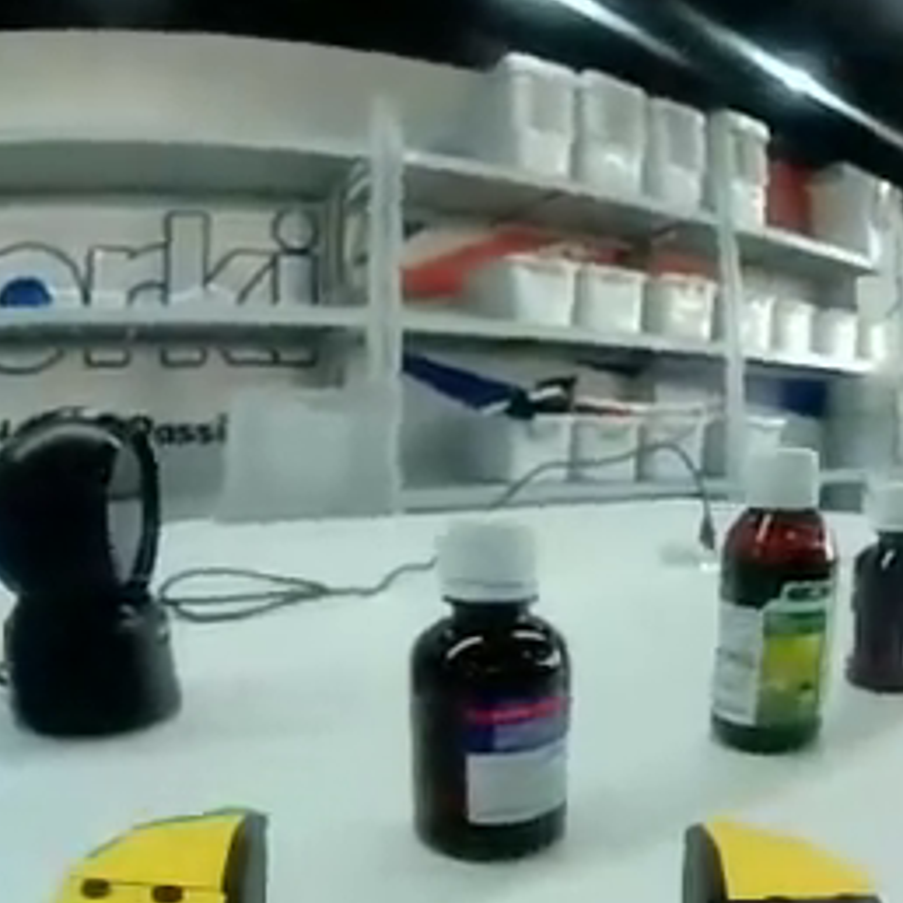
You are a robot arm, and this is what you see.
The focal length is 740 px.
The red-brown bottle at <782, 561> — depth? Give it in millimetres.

249 mm

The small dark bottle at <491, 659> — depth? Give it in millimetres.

200 mm

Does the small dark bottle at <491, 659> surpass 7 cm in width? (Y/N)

N

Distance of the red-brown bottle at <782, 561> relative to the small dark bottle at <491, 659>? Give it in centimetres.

12.2 cm

